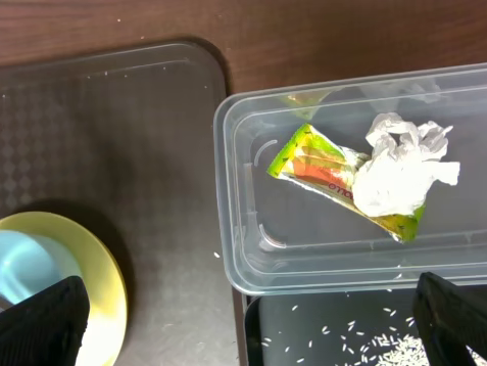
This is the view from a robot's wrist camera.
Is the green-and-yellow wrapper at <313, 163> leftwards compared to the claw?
No
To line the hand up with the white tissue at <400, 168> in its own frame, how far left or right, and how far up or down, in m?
Right by 0.121 m; down by 0.025 m
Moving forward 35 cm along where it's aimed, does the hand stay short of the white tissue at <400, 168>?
No
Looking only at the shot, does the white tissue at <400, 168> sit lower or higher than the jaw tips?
Higher
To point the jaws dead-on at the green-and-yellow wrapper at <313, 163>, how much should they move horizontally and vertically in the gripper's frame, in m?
Right by 0.058 m; down by 0.031 m
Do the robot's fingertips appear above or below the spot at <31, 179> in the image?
Below
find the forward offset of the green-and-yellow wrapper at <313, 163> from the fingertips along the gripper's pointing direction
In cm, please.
19.4 cm
